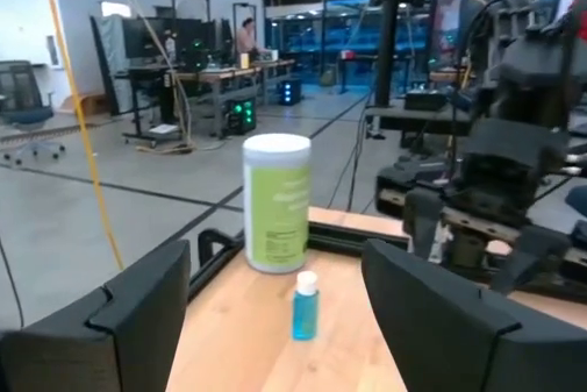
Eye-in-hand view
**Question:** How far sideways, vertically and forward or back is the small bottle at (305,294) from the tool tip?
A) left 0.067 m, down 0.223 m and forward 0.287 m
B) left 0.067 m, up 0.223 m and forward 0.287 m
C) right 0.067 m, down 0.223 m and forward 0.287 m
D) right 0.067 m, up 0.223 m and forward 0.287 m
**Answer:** C

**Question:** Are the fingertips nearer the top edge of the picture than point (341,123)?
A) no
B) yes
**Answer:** A

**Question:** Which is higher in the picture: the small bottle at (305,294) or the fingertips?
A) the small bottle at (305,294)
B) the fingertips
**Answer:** B

